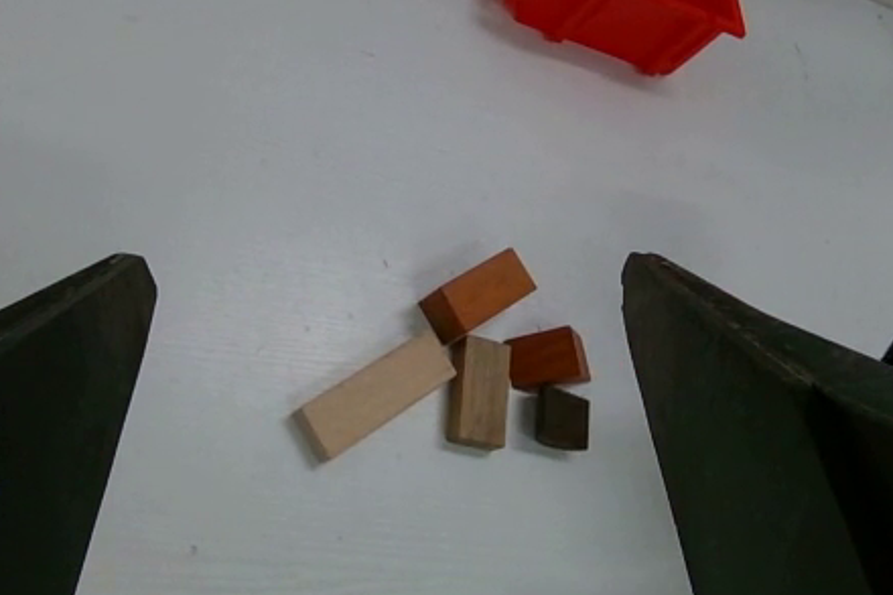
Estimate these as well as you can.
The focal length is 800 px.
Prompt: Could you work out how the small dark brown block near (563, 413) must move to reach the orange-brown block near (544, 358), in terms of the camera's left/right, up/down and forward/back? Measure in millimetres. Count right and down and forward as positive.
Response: -9, -29, 12

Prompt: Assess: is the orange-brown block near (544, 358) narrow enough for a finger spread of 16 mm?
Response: No.

